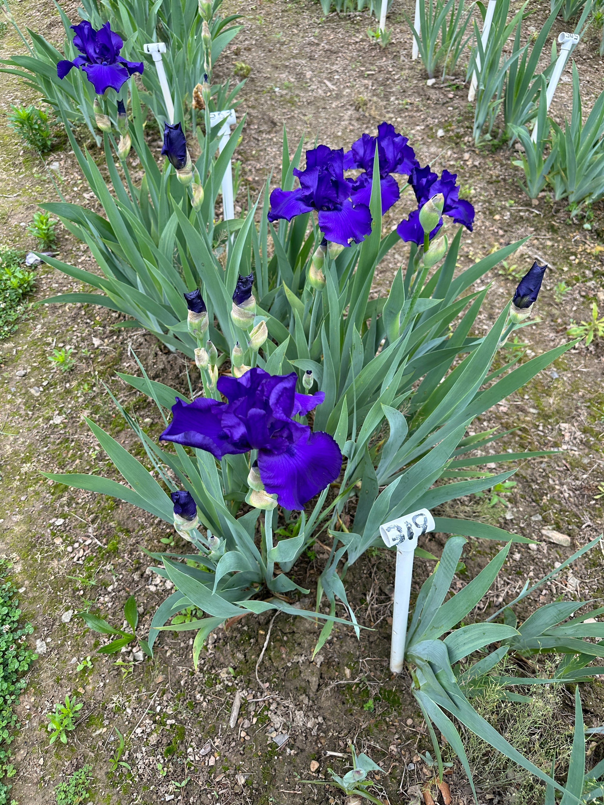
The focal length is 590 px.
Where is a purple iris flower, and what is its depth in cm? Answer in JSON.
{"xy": [262, 432], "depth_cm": 52.2}
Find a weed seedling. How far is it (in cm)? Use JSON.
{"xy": [117, 632], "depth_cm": 84.8}
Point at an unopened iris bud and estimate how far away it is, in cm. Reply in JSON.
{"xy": [527, 293], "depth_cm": 72.7}
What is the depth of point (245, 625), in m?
0.896
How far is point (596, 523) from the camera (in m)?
1.065
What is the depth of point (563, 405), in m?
1.227
